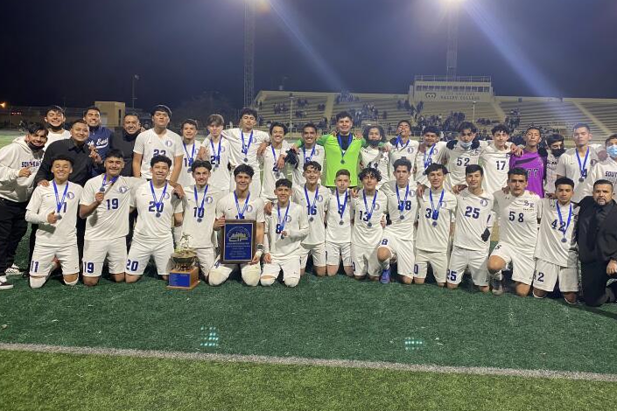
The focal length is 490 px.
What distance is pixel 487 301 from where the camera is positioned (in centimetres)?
526

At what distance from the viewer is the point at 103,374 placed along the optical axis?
362cm

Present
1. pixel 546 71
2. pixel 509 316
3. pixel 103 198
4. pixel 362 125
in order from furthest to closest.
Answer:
pixel 546 71 > pixel 362 125 > pixel 103 198 > pixel 509 316

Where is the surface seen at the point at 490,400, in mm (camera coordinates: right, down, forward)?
(1210, 1293, 3259)

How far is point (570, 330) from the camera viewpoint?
176 inches

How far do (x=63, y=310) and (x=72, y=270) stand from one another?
0.87 m

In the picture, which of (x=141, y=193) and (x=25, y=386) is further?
(x=141, y=193)

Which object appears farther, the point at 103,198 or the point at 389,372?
the point at 103,198

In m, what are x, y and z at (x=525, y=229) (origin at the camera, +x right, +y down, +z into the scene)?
(2.53, 0.28, 5.64)

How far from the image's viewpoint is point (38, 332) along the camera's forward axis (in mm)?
4347

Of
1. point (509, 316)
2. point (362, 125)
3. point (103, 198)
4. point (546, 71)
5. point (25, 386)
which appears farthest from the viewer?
point (546, 71)

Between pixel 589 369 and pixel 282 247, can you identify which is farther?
pixel 282 247

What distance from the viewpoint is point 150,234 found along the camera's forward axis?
590 centimetres

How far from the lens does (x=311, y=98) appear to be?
181 feet

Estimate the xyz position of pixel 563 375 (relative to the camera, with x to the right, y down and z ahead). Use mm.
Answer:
(1882, 1257, 3597)

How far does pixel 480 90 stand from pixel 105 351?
2135 inches

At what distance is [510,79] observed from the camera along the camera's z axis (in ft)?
184

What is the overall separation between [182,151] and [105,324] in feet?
9.48

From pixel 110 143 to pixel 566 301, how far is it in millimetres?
5899

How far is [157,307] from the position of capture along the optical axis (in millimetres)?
4998

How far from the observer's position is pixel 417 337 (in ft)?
14.0

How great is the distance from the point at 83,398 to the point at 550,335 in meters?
3.77

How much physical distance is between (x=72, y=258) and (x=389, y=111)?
49.0 meters
